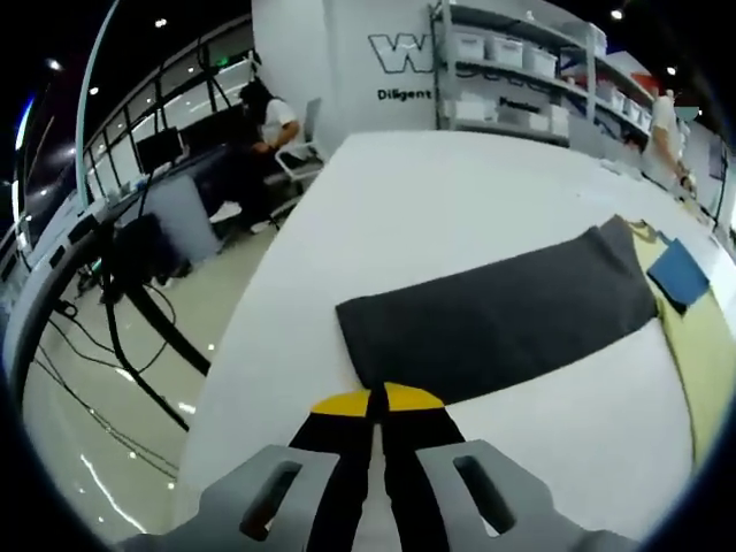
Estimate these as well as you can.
Of the dark grey long sleeve at (500, 312) and the surface at (390, 270), the one sitting further away is the surface at (390, 270).
The camera sees the surface at (211, 155) at a depth of 1.34m.
Measured from the camera, the surface at (393, 304) is 0.17m away.
The surface at (201, 258) appears at a camera distance of 1.59m.
Measured from the camera, the closer of the surface at (231, 147) and the surface at (175, 184) is the surface at (175, 184).
From the lens, the surface at (390, 83) is about 1.83m away.
